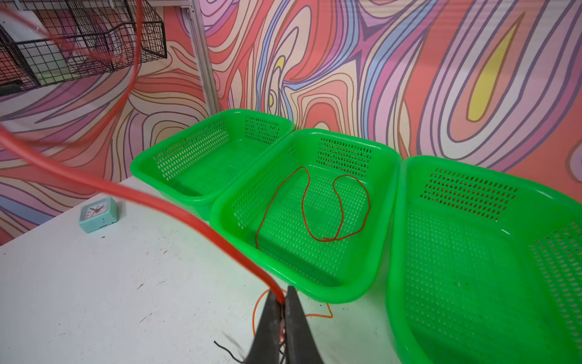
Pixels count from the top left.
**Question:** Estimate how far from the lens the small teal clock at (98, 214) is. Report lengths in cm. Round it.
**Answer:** 44

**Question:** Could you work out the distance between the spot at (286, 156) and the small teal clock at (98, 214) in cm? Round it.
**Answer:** 43

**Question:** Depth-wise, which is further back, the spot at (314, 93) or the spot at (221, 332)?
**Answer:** spot at (314, 93)

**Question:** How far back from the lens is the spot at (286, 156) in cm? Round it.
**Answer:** 50

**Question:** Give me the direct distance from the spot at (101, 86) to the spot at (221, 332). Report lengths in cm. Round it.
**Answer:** 62

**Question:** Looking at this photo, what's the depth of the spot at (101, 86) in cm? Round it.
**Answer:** 53

